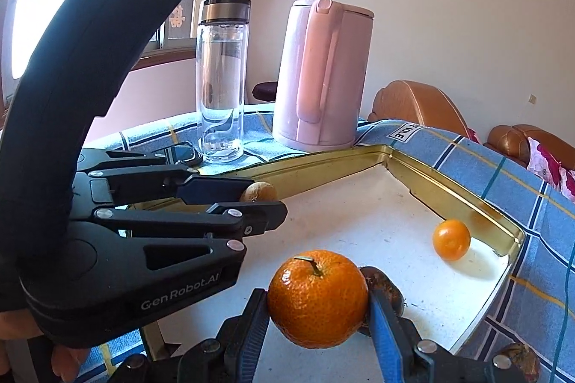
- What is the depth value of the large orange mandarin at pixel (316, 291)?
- Approximately 0.100 metres.
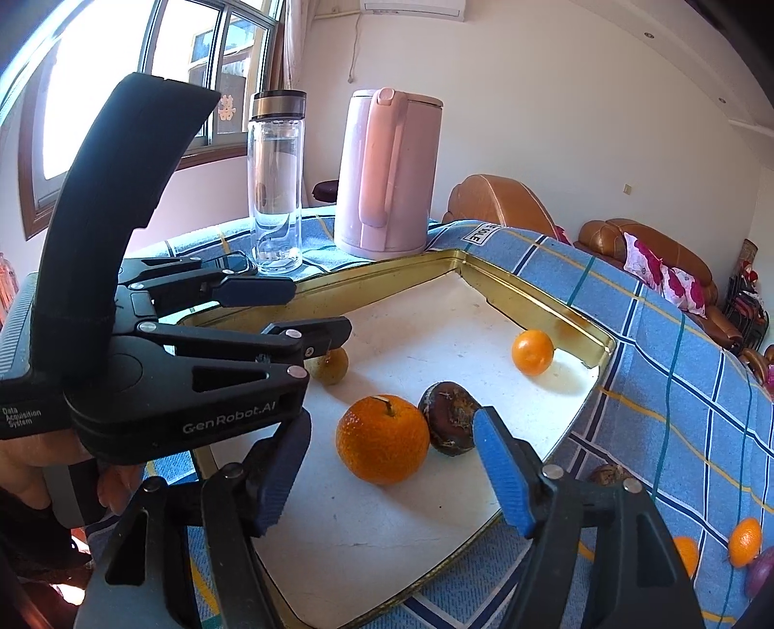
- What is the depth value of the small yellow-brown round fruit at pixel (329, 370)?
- Approximately 0.185 metres.
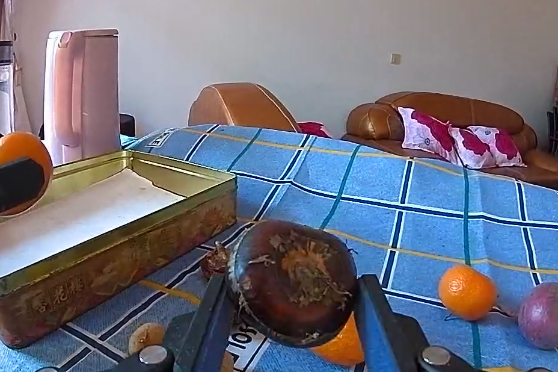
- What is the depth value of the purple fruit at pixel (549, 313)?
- Approximately 0.200 metres.
